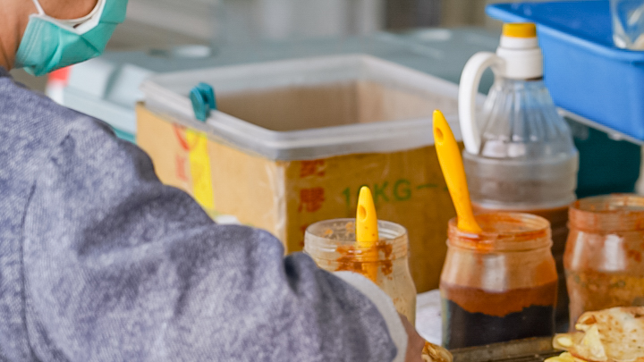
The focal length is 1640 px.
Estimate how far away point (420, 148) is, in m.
1.914
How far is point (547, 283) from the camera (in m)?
1.659
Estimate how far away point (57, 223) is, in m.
1.122
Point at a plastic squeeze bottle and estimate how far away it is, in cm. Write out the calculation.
Position in the image: (519, 141)
Endpoints: (504, 26), (560, 316)
Size in pixels = √((560 - 504)² + (316 - 26)²) = 295 px
Real size ≈ 32.3 cm
Depth = focal length × real size / size in pixels = 1640 × 32.3 / 295 = 179.6 cm
